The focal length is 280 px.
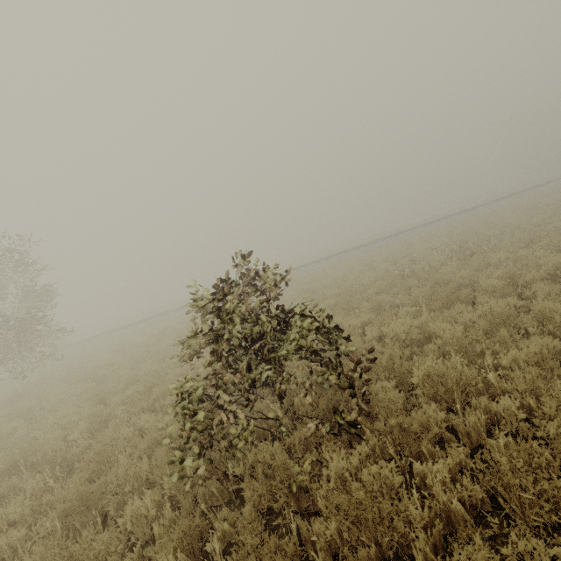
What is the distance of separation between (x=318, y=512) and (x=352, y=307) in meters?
7.06

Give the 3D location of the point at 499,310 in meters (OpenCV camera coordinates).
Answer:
(4.18, 0.58, 5.36)

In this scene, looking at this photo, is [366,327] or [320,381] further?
[366,327]

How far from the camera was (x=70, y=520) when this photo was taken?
407 centimetres

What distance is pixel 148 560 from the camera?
136 inches

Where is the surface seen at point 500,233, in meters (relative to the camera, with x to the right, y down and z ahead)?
(11.61, -2.47, 14.77)

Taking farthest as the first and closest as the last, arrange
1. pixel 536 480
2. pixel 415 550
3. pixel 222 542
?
pixel 222 542
pixel 536 480
pixel 415 550

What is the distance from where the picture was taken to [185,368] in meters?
9.44

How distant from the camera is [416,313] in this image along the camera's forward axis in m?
7.73

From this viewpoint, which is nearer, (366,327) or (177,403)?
(177,403)

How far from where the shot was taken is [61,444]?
6.57 metres

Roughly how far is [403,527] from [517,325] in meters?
5.04

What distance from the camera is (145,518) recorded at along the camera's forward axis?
13.3 feet

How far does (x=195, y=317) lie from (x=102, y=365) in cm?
1179

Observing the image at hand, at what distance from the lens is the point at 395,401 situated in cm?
420

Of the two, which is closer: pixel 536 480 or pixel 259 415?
pixel 536 480

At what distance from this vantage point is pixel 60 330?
1448 cm

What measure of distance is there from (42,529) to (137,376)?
6.29 m

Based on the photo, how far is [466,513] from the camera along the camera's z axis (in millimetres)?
2541

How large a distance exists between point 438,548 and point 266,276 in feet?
12.0

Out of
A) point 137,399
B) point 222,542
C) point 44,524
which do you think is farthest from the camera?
point 137,399

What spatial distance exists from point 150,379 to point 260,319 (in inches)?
286

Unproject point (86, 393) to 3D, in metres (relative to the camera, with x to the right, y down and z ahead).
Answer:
(-7.28, 4.22, 10.52)
